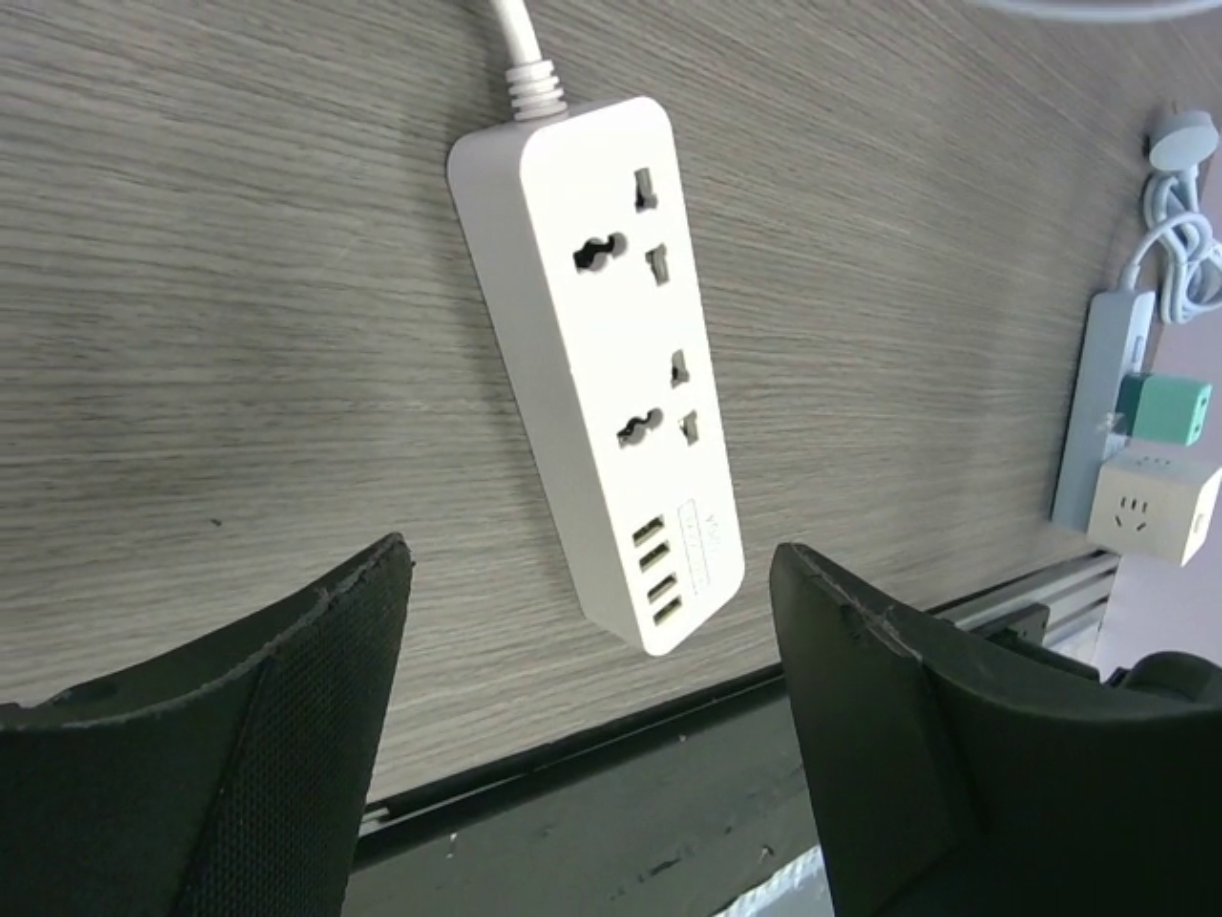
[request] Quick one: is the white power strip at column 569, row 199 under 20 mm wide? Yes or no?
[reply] no
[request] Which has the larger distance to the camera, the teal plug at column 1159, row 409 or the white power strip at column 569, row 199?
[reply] the teal plug
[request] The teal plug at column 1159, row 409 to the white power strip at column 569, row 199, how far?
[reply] 19.1 in
